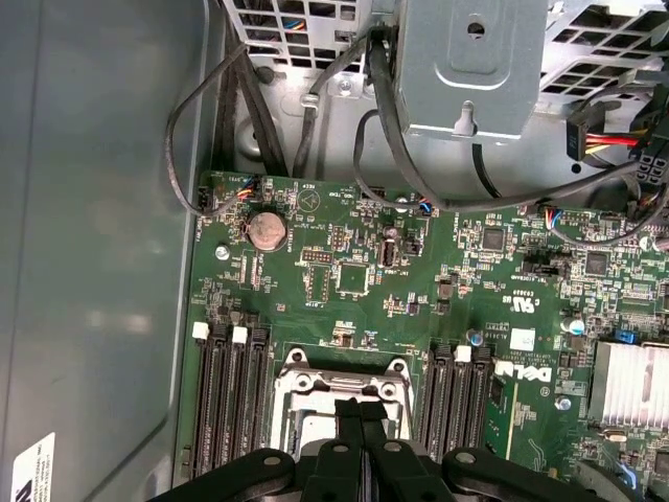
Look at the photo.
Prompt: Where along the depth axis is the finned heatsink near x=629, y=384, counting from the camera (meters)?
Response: 0.215 m

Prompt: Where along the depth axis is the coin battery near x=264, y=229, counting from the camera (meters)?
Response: 0.220 m

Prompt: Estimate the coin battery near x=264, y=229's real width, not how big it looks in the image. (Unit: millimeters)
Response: 20 mm

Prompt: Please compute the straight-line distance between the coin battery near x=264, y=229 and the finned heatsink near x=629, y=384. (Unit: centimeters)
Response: 20.9 cm

